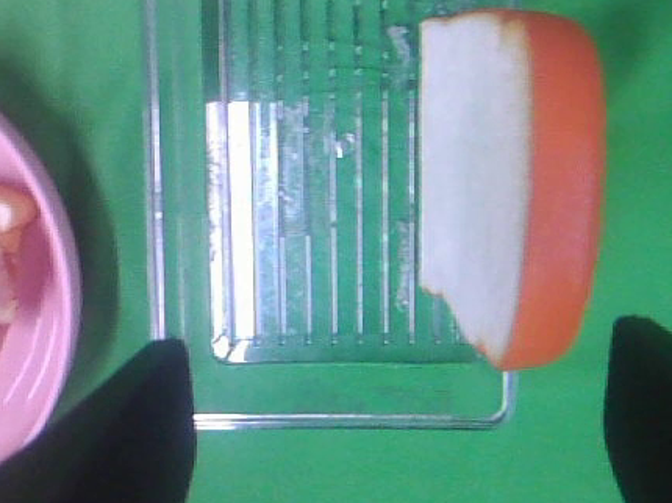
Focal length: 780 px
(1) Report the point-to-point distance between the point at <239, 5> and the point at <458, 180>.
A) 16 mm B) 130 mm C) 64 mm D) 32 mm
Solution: B) 130 mm
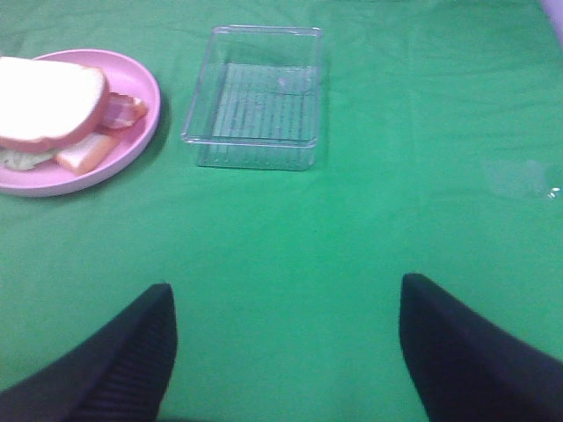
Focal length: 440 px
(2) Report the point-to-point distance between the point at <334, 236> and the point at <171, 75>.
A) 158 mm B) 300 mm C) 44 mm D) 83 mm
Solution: B) 300 mm
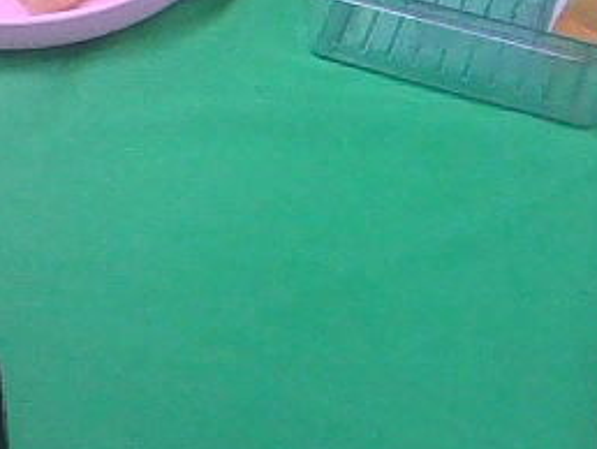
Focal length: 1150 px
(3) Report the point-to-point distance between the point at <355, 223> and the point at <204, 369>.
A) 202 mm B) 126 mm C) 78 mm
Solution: C) 78 mm
